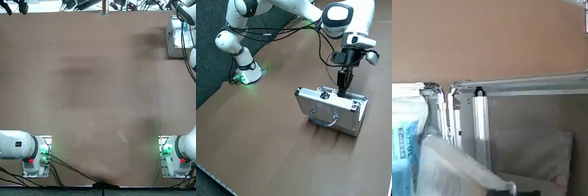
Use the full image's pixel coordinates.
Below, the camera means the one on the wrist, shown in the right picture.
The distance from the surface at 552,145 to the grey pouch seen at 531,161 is 0.027 metres.
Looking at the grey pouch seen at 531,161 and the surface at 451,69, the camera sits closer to the grey pouch seen at 531,161.
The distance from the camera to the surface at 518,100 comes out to 0.234 metres.
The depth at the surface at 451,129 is 0.256 metres.
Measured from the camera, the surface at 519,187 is 0.231 metres away.
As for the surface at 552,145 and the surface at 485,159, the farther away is the surface at 485,159.
